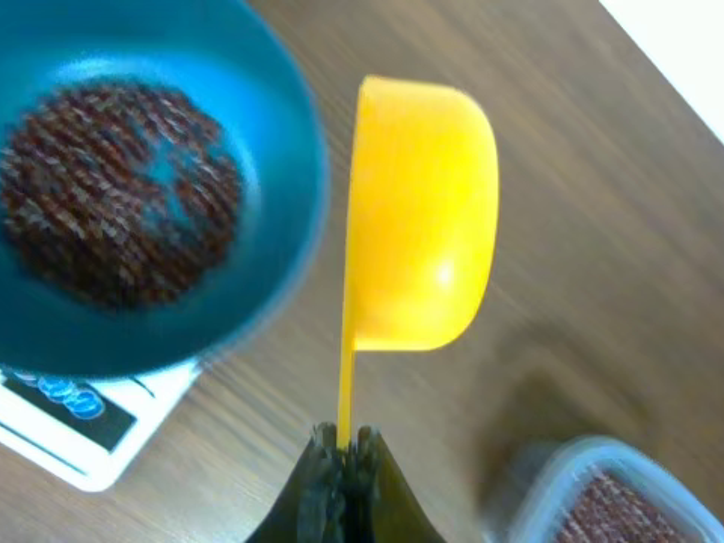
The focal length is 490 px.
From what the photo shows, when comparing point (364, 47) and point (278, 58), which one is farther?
point (364, 47)

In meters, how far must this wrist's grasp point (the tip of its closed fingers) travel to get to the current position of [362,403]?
0.229

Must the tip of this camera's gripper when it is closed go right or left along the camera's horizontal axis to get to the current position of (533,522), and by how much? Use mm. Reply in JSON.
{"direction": "right", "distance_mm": 97}

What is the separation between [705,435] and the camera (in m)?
0.415

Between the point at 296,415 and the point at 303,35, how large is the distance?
24.2 cm

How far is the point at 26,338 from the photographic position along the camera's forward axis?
19.1 cm

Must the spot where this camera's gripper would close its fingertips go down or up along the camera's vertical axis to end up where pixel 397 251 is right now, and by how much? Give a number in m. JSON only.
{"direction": "up", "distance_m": 0.039}

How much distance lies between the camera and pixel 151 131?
0.798 ft

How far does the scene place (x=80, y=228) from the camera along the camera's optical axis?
23.0 cm

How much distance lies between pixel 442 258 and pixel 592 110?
35.7cm

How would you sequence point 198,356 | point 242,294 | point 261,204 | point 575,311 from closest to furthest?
point 198,356 < point 242,294 < point 261,204 < point 575,311

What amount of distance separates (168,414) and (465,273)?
0.783 feet

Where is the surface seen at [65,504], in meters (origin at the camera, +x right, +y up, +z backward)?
(-0.162, -0.128, -0.263)

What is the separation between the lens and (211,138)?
0.251 metres

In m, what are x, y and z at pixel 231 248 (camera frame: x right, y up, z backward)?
(-0.068, 0.012, -0.253)

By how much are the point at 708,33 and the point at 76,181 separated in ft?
1.422

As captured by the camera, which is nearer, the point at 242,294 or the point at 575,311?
the point at 242,294

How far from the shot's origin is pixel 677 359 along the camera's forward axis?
0.408 m

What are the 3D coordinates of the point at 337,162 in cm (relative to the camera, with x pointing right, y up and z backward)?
(-1.6, 7.1, -31.8)

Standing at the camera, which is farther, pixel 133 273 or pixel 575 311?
pixel 575 311

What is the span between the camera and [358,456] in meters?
0.079

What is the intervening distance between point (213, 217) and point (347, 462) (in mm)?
198

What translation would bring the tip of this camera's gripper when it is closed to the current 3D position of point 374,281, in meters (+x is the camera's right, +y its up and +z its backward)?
(0.004, 0.033, -0.003)

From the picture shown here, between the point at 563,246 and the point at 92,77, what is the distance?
0.326 meters

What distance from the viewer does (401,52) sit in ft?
1.102

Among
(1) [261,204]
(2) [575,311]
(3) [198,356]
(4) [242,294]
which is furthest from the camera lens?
(2) [575,311]

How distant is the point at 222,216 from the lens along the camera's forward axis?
253 mm
